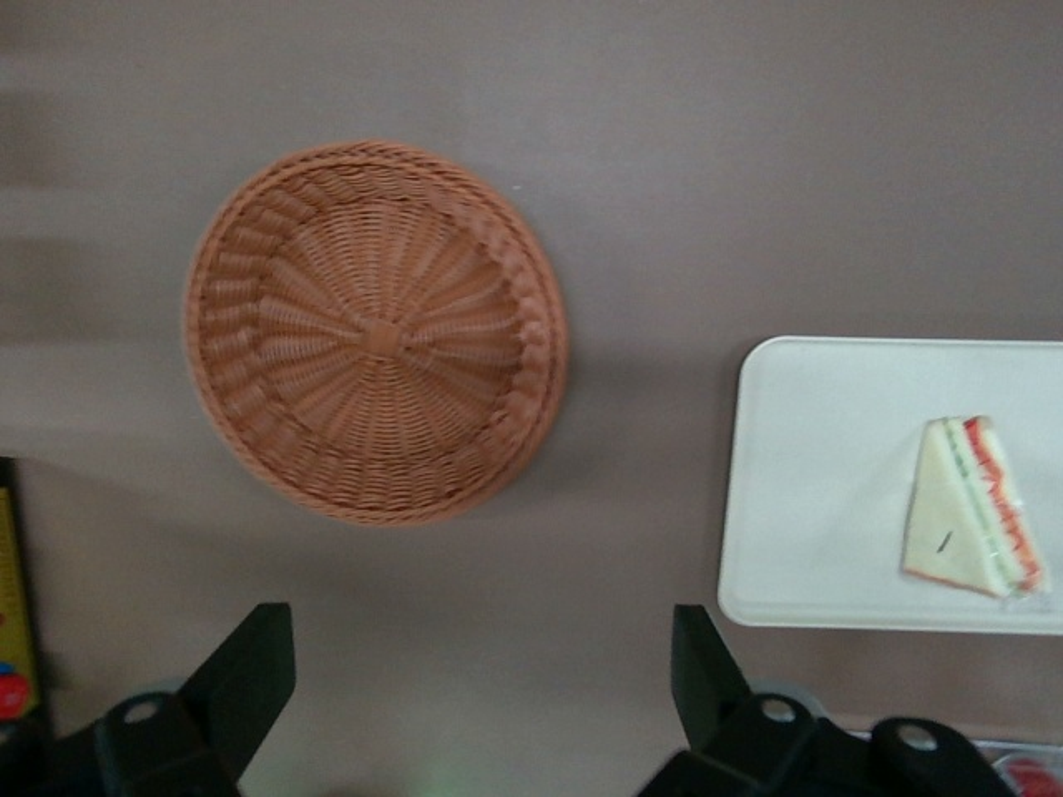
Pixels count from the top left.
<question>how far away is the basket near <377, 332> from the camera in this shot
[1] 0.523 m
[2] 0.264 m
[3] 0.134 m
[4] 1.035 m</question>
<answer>[1]</answer>
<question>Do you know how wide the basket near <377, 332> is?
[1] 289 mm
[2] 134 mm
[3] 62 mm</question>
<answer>[1]</answer>
